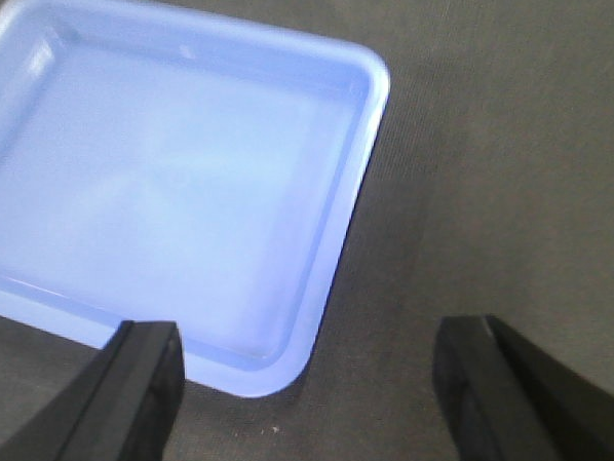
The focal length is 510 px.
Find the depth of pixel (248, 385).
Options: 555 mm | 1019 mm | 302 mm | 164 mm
302 mm
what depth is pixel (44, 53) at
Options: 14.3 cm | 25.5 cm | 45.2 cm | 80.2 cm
45.2 cm
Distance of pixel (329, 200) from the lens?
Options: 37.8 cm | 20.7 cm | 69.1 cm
37.8 cm
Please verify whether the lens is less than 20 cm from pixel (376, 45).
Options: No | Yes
No
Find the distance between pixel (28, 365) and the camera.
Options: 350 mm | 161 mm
350 mm
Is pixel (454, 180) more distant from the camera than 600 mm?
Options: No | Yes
No
